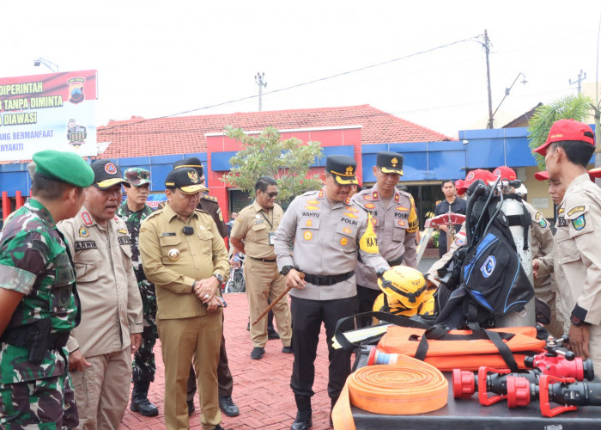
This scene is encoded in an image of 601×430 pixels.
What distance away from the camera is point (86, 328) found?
306cm

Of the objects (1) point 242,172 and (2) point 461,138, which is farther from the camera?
(2) point 461,138

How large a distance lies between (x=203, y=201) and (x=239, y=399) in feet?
7.04

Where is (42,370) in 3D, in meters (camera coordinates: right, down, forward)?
(-1.12, 0.67, 2.20)

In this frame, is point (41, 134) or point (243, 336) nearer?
point (243, 336)

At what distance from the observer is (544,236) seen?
3.98 metres

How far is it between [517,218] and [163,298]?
2.44 meters

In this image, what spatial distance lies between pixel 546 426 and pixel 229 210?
60.9 feet

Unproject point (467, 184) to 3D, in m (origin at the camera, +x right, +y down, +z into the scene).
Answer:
(1.40, -0.25, 4.25)

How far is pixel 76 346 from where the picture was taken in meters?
2.82

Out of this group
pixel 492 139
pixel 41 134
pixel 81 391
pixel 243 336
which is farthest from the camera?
pixel 41 134

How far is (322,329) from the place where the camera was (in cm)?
735

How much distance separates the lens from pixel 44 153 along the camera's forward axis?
7.61 ft

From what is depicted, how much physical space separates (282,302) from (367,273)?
2099 mm

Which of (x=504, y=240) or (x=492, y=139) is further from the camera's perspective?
(x=492, y=139)

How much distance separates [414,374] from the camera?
6.21ft

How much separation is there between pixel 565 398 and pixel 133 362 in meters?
3.91

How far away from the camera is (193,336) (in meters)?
3.66

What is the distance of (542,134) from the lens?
12766 mm

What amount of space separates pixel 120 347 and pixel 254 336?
3075 millimetres

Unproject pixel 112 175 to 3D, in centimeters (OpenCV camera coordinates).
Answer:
(-121, -26, 329)

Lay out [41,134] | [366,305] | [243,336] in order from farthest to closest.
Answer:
[41,134] → [243,336] → [366,305]

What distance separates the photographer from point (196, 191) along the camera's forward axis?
3.65 meters
